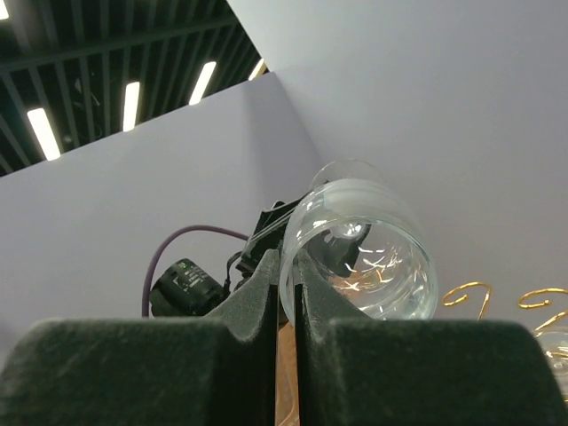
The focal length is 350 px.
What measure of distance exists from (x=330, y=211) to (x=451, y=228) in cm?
77.7

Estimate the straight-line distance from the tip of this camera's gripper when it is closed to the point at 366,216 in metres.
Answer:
0.04

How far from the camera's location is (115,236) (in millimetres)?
840

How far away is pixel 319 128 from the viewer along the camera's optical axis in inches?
41.21

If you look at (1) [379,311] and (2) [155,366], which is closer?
(2) [155,366]

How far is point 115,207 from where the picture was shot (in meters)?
0.85

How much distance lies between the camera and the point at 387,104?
32.05 inches

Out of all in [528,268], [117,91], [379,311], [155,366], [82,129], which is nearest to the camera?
[155,366]

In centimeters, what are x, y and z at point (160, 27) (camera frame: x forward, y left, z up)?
(234.4, 88.2, 129.0)

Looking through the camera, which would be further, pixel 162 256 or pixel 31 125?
pixel 31 125

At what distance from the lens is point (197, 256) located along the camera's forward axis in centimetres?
90.7

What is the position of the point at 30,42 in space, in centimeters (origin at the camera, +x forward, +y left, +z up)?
(196.9, 148.2, 100.3)

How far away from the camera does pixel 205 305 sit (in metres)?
0.33

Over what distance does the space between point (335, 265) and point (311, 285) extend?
8.9 cm

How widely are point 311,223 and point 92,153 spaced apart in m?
0.87

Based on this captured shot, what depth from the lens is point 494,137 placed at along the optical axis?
65.9cm

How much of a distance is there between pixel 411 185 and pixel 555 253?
330mm

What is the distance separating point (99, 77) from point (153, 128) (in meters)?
2.12

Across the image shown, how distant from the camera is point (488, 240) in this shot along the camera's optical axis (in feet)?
2.54

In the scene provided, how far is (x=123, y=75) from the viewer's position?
105.16 inches

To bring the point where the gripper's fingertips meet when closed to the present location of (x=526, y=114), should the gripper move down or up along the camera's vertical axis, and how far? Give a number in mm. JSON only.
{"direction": "up", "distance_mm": 195}

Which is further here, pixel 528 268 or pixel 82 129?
pixel 82 129

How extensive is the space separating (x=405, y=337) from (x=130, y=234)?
91.4cm

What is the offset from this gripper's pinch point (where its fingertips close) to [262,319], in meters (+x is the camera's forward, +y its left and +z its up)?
(-0.075, 0.005, -0.006)

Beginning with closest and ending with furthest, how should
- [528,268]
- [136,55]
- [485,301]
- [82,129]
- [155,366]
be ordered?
[155,366] → [528,268] → [485,301] → [136,55] → [82,129]

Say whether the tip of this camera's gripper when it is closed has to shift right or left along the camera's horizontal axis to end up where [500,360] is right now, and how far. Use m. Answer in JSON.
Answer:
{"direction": "right", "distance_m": 0.021}

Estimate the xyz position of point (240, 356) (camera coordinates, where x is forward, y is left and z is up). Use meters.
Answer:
(0.046, 0.006, -0.018)
